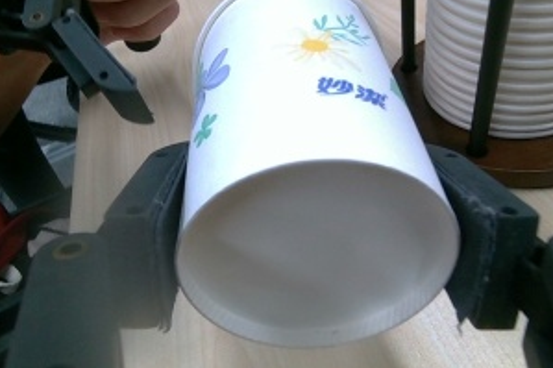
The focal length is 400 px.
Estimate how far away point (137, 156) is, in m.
0.237
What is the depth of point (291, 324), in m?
0.076
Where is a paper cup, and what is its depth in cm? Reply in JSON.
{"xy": [319, 235], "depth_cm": 6.2}
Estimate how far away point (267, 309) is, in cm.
7.3
